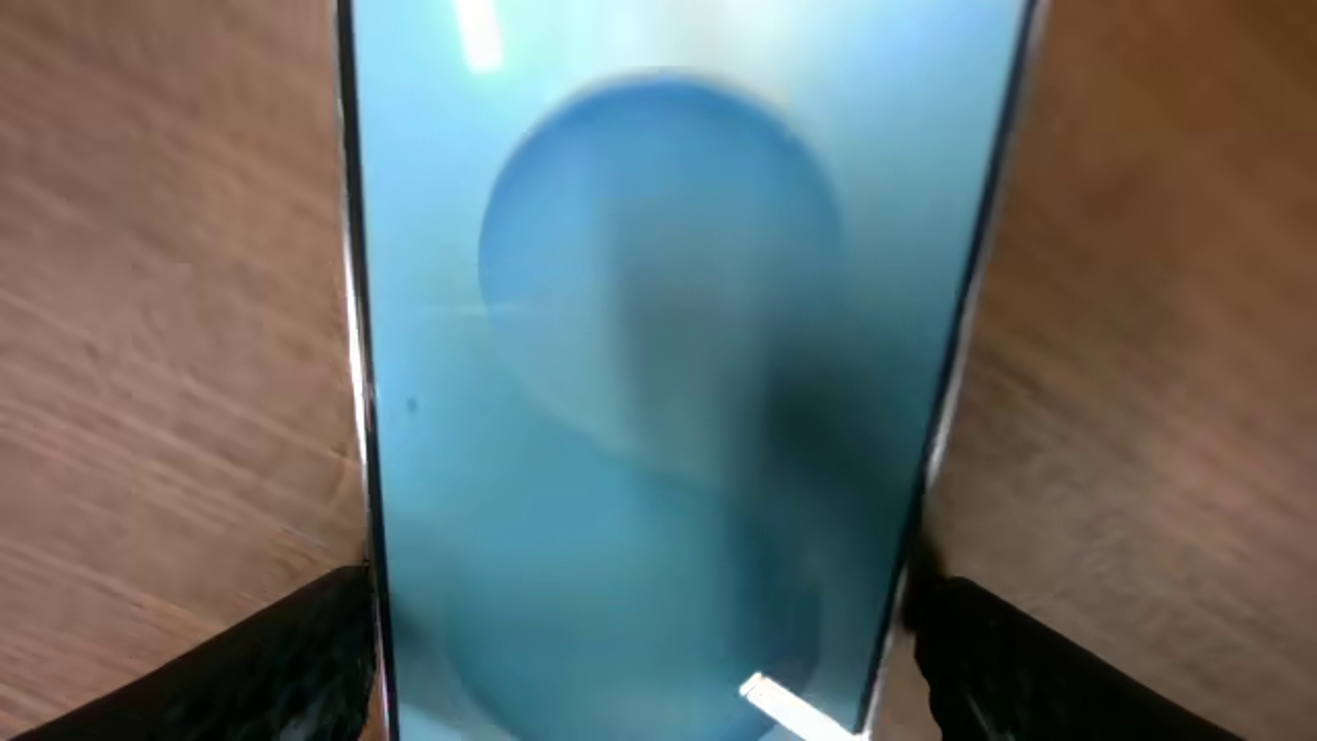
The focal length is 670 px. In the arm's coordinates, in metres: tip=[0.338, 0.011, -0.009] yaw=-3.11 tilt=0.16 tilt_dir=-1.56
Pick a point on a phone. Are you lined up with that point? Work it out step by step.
Phone: at (659, 309)
Spot straight below the gripper: (653, 608)
Error right in the picture ≈ 0.000 m
Error up in the picture ≈ 0.044 m
Picture right, in the arm's axes = (cos(yaw), sin(yaw)) = (cos(-3.11), sin(-3.11)) = (-1.000, -0.032)
Picture up, in the arm's axes = (-sin(yaw), cos(yaw)) = (0.032, -1.000)
Move = error right · picture right + error up · picture up = 0.000 · (-1.000, -0.032) + 0.044 · (0.032, -1.000) = (0.001, -0.044) m
New position = tip + move = (0.338, 0.011) + (0.001, -0.044) = (0.339, -0.033) m
Distance to move = √(0.001² + (-0.044)²) = 0.044 m
Lined up (within 0.02 m)? 0.044 ≥ 0.02, so no
